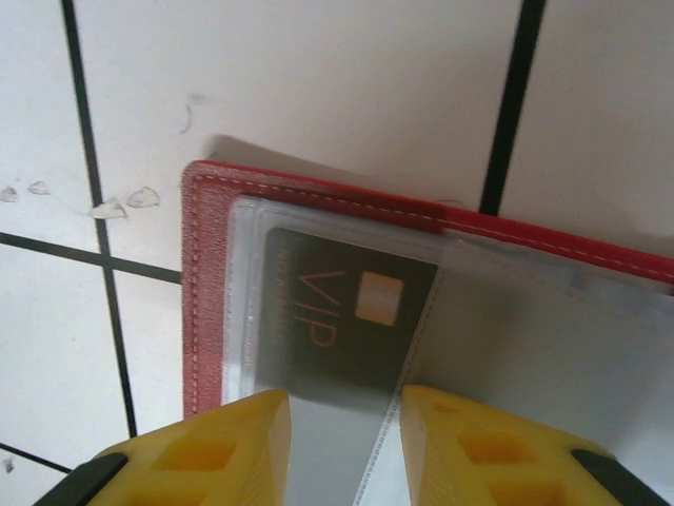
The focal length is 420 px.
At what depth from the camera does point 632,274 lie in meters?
0.077

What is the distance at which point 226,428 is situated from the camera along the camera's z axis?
0.236 ft

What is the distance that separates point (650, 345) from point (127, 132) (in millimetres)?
123

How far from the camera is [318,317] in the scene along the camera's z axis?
0.313 feet

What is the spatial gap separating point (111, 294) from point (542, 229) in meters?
0.117

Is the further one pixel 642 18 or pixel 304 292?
pixel 304 292

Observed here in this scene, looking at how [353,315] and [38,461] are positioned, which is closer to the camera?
[353,315]

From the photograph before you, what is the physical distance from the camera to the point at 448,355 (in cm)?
9.1

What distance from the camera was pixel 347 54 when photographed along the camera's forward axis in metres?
0.081

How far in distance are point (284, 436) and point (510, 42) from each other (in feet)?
0.288

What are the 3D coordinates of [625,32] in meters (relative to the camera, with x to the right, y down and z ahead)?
(0.047, -0.037, 0.067)

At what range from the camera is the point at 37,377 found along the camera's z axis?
151 mm

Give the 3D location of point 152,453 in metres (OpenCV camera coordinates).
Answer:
(-0.029, 0.031, 0.065)

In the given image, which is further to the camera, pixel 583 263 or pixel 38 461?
pixel 38 461

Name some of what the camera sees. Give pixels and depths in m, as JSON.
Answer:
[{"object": "dark credit card", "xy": [337, 306], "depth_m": 0.093}]

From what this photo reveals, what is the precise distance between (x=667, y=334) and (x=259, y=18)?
10.0cm

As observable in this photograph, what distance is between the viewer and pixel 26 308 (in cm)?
13.9

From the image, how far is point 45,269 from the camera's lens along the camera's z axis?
0.422 ft
